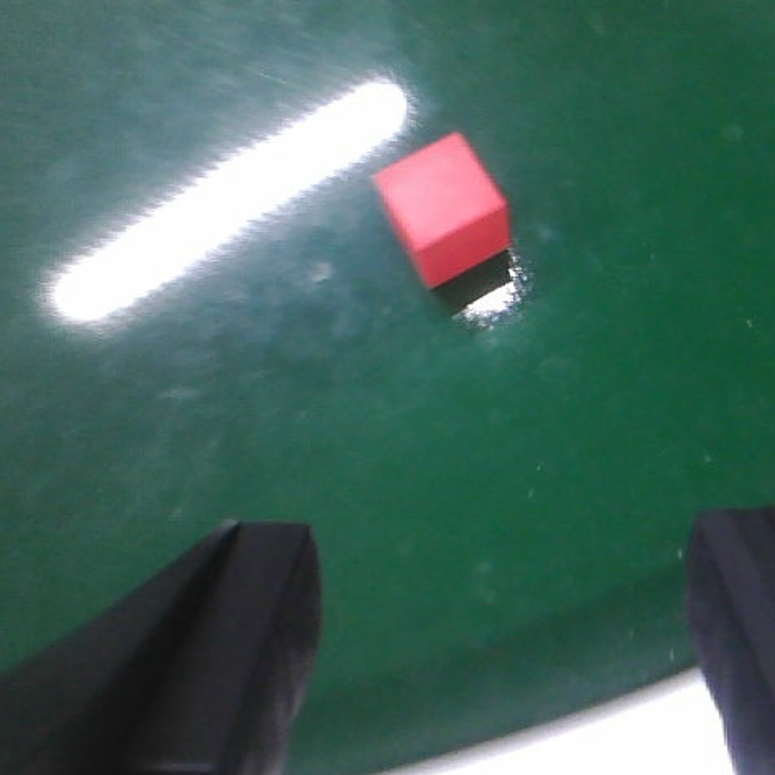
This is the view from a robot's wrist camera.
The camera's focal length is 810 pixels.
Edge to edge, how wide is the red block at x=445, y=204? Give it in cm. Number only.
3.8

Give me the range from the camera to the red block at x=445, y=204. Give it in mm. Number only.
285

